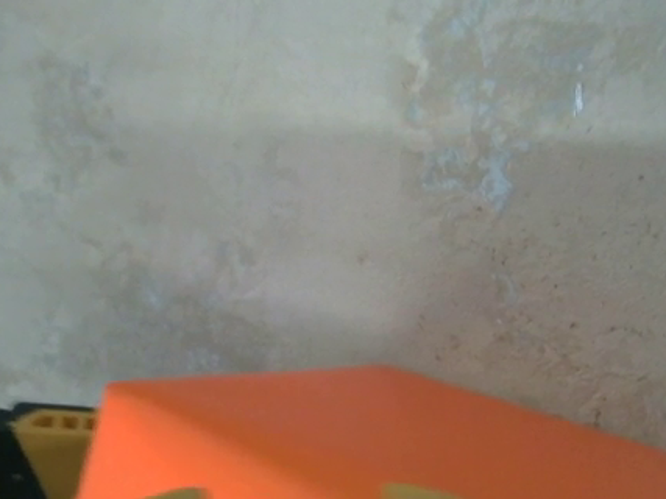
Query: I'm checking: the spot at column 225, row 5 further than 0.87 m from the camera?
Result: No
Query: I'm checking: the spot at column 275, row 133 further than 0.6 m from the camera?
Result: No
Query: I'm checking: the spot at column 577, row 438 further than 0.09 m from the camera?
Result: Yes
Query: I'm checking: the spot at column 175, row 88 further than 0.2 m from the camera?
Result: Yes
